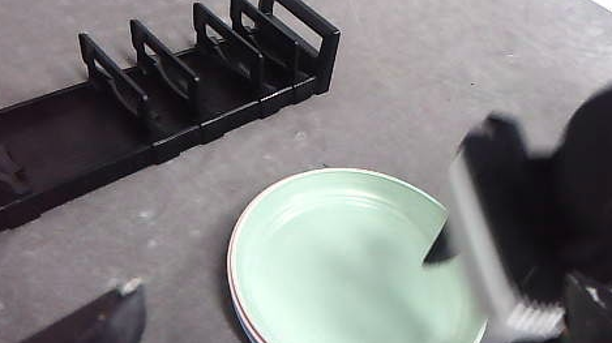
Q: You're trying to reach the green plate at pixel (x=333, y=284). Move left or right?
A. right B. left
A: B
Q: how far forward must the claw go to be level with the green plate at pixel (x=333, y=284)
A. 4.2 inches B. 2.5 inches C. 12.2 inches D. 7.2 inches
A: C
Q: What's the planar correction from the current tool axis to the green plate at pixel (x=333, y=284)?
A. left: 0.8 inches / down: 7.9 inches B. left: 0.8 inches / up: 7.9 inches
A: A
